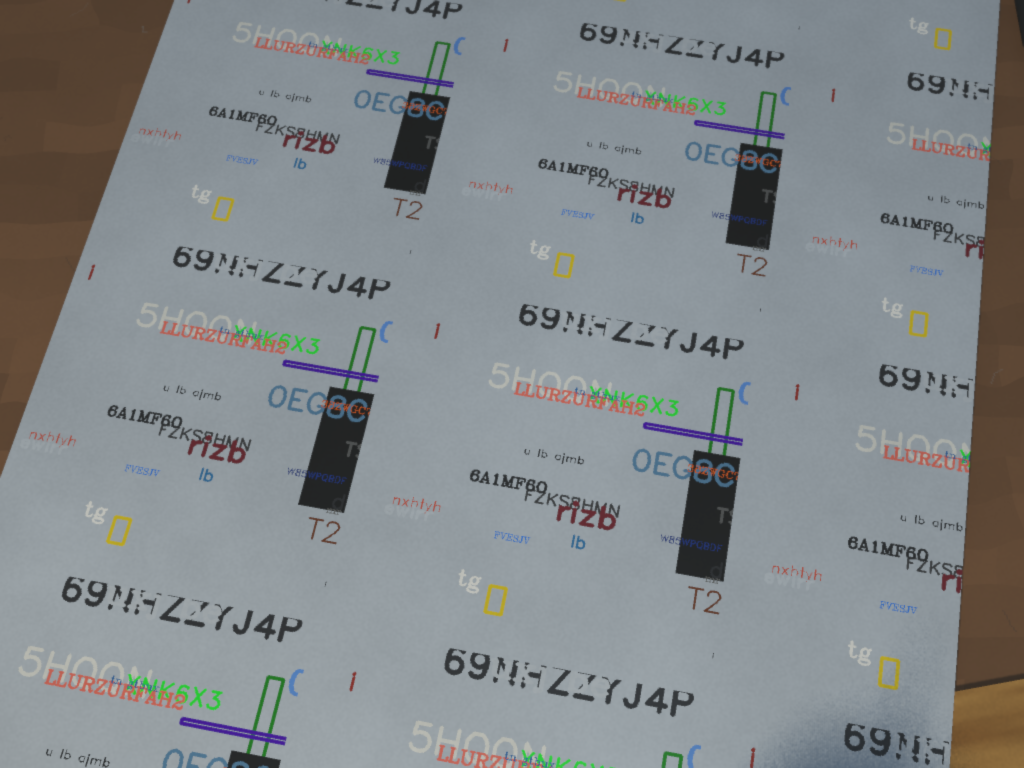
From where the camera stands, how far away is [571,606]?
31.6 centimetres

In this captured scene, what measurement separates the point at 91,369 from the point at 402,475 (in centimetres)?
7.7

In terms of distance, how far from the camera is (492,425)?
0.33 metres

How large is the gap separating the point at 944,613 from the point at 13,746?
0.20 metres

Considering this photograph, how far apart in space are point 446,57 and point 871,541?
0.526 feet

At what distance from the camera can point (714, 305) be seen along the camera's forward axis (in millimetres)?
347

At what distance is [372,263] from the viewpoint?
352 millimetres

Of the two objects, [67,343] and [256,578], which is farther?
[67,343]

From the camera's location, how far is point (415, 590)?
0.32 meters

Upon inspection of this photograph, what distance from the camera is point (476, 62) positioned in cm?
37.7

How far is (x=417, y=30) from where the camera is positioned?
1.251 ft

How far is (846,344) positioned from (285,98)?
0.494 feet

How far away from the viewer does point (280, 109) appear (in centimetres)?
37.1

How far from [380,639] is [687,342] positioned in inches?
3.84

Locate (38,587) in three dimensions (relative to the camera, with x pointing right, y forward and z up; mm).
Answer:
(-101, 318, -44)

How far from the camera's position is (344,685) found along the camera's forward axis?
30.9 centimetres

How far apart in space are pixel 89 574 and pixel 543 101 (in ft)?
0.52

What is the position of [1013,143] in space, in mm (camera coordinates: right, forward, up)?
(124, 367, 59)

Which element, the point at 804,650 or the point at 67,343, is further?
the point at 67,343

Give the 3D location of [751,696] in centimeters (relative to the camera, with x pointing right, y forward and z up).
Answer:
(5.0, 30.7, -6.5)
